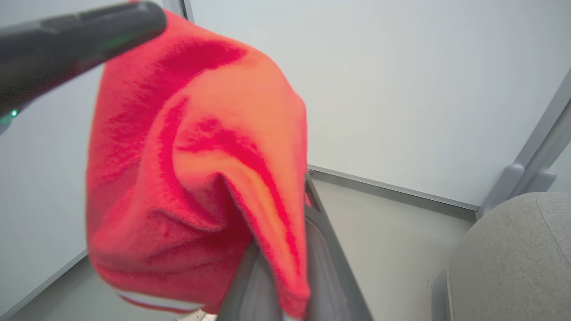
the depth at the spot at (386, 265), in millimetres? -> That's 557 mm.
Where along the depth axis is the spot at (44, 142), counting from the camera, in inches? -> Looks like 16.4 in.
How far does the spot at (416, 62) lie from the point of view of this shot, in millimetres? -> I'd say 495 mm.
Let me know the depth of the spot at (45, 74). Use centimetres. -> 6.0 cm from the camera.
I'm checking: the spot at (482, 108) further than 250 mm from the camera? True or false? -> True
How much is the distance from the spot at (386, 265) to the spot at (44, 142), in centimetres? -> About 81.8 cm apart.
